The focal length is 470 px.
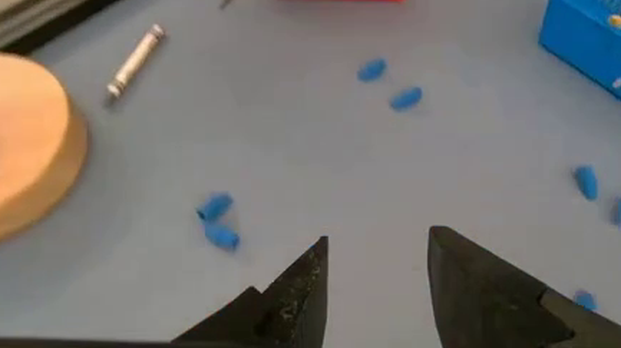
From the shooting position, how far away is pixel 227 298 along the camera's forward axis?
288 millimetres

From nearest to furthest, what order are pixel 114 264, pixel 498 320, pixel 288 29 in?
pixel 498 320 → pixel 114 264 → pixel 288 29

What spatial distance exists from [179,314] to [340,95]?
7.93 inches

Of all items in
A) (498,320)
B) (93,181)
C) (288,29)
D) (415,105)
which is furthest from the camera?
(288,29)

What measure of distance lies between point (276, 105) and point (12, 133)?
0.589ft

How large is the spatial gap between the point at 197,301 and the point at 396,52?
0.259m

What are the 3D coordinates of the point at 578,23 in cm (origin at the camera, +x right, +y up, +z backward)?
(21.4, 12.0, -35.9)

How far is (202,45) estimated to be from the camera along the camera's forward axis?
39.8cm

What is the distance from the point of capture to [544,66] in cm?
39.4

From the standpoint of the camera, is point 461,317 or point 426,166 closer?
point 461,317

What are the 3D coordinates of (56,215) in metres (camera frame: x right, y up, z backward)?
(-0.170, -0.028, -0.314)

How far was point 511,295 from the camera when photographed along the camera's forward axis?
0.070 metres

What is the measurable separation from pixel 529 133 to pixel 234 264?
0.244 metres

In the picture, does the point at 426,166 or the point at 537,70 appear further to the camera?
the point at 537,70

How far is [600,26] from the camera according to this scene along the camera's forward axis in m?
0.343

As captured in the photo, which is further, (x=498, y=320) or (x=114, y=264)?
(x=114, y=264)

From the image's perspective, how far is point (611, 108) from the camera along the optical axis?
14.65 inches

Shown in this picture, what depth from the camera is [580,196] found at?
0.329 meters

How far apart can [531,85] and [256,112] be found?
0.757 ft

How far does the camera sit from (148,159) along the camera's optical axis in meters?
0.338

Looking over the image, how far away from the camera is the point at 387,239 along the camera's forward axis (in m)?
0.310

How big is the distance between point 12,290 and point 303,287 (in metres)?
0.287

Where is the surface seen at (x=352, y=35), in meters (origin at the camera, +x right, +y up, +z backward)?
(0.037, 0.123, -0.409)
